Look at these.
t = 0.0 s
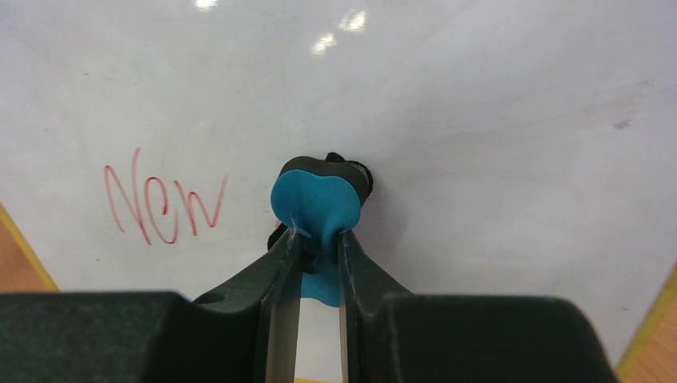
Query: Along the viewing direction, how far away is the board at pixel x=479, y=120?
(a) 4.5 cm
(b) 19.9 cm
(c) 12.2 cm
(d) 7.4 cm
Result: (c) 12.2 cm
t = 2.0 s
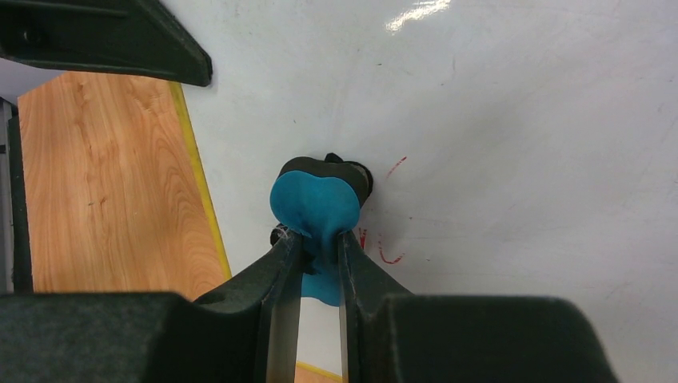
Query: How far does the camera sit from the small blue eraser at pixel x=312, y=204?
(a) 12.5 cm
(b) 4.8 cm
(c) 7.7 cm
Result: (a) 12.5 cm
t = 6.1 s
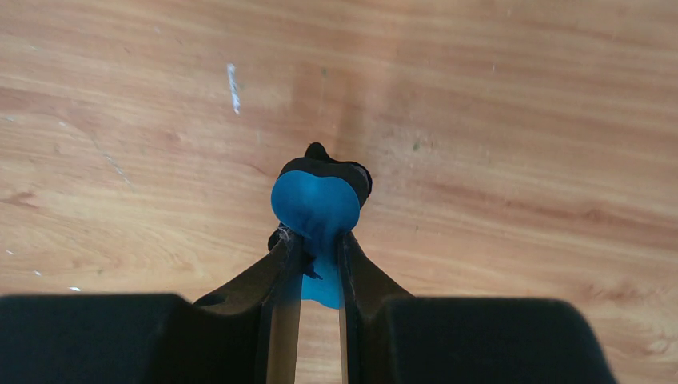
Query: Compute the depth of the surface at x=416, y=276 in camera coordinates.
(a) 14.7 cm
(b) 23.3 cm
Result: (b) 23.3 cm
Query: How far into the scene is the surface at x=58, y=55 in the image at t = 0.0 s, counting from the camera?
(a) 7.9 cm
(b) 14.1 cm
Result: (b) 14.1 cm
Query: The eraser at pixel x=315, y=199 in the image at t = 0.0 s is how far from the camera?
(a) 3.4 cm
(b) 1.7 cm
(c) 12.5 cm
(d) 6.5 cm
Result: (c) 12.5 cm
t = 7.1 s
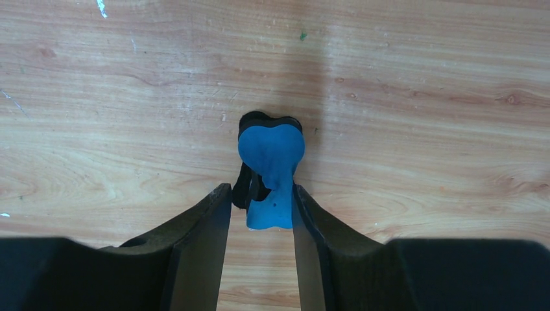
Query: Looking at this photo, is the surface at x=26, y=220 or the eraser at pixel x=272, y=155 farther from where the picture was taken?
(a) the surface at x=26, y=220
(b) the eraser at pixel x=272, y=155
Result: (a) the surface at x=26, y=220
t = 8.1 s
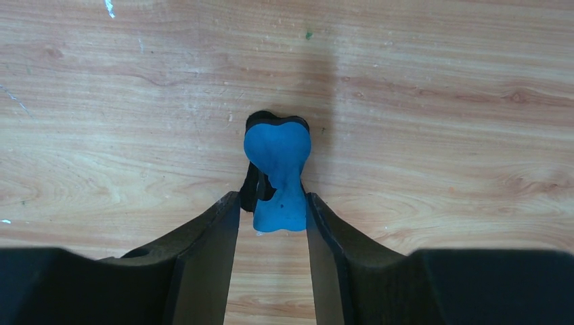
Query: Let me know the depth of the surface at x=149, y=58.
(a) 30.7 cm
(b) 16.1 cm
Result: (b) 16.1 cm
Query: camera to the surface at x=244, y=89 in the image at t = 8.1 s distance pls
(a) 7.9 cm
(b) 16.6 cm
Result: (b) 16.6 cm
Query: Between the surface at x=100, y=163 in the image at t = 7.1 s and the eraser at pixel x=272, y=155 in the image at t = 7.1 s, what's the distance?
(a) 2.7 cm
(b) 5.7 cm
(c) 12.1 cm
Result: (c) 12.1 cm
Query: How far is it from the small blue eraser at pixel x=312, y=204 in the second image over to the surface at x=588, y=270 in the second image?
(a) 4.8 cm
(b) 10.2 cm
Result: (b) 10.2 cm
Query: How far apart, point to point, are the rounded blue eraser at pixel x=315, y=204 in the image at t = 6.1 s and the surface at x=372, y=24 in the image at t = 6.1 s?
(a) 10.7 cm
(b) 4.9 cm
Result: (a) 10.7 cm
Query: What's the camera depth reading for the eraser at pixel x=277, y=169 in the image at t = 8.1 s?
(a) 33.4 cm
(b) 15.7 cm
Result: (b) 15.7 cm
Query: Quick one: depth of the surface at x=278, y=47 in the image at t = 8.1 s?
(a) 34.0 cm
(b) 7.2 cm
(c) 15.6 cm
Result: (c) 15.6 cm
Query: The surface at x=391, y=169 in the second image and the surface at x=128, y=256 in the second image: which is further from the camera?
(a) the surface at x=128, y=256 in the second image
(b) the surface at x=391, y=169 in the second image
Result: (a) the surface at x=128, y=256 in the second image
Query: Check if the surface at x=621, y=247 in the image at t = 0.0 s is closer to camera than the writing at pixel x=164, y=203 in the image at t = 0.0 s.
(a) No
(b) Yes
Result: (b) Yes
